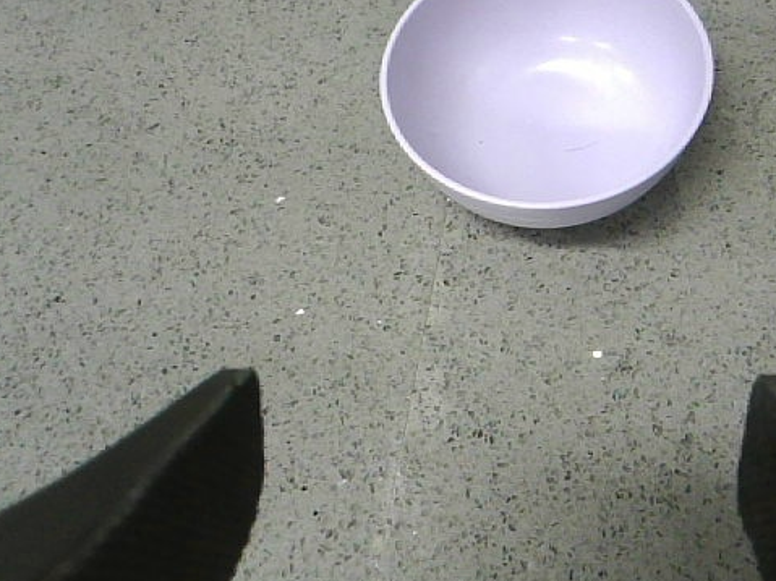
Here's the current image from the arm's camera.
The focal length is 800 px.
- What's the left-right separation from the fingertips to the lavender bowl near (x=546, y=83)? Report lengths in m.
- right 0.021 m
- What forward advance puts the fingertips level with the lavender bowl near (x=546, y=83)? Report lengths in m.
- 0.270 m
